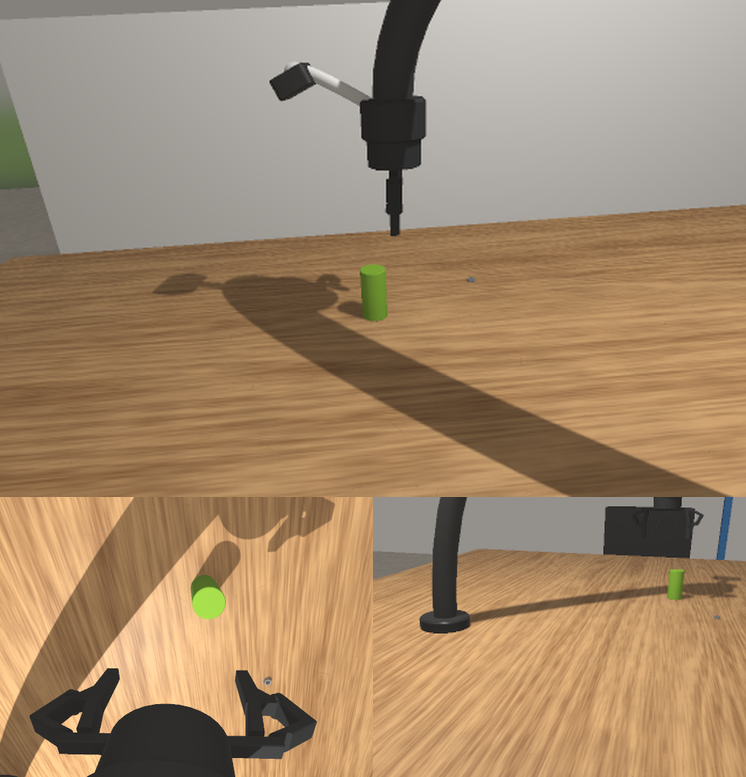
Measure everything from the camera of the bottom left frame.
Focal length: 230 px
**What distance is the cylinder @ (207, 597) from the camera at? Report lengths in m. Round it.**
The cylinder @ (207, 597) appears at a camera distance of 0.22 m.

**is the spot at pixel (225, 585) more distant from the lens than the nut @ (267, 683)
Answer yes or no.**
no

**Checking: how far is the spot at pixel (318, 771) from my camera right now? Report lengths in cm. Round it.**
From where the picture was taken, the spot at pixel (318, 771) is about 43 cm away.

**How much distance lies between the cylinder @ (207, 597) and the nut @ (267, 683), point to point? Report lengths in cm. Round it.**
In the real scene, the cylinder @ (207, 597) and the nut @ (267, 683) are separated by 19 cm, point to point.

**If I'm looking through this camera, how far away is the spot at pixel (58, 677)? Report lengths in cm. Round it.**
The z-distance from the camera to the spot at pixel (58, 677) is 34 cm.

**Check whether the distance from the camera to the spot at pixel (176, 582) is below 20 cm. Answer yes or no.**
no

